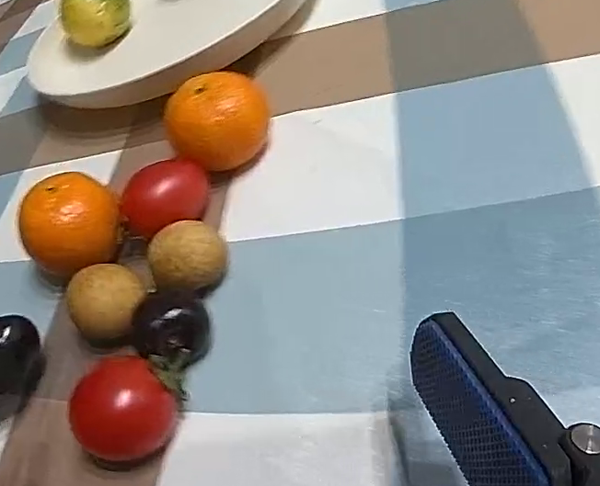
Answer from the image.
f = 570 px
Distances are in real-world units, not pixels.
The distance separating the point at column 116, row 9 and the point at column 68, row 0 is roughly 3.2 cm.
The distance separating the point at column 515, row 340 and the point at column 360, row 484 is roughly 5.4 cm.
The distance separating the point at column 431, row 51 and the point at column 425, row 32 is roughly 1.6 cm.
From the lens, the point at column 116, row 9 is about 31.3 cm away.
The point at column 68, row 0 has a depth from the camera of 30.6 cm.
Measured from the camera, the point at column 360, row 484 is 13.2 cm away.
